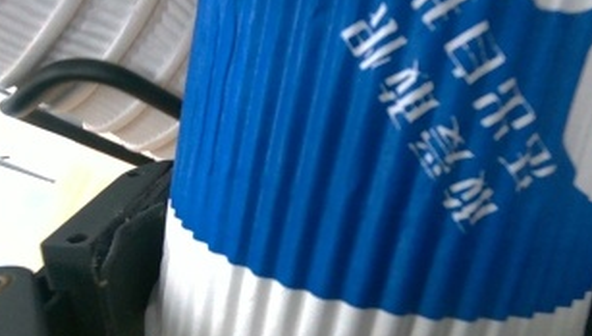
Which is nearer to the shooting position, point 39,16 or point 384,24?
point 384,24

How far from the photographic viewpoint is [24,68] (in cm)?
12.1

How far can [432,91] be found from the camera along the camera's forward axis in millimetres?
43

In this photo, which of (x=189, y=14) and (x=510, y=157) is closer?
(x=510, y=157)

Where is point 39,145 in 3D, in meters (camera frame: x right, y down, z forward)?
(-1.552, -0.131, 2.623)

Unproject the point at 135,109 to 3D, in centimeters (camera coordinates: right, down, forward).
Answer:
(-5.0, -1.8, 13.7)

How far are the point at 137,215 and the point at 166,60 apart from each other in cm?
7.0

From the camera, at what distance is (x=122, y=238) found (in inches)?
2.68

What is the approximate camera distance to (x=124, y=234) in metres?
0.07

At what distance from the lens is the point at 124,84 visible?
0.12m

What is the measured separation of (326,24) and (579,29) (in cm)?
2.6

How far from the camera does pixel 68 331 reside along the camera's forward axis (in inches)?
2.64

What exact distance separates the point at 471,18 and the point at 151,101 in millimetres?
103

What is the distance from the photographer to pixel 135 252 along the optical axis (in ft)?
0.23

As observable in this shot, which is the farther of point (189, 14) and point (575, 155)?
point (189, 14)

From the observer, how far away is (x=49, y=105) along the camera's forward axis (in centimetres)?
13.6

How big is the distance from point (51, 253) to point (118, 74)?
68mm

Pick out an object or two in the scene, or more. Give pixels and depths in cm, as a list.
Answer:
- cup (392, 174): 4.5 cm
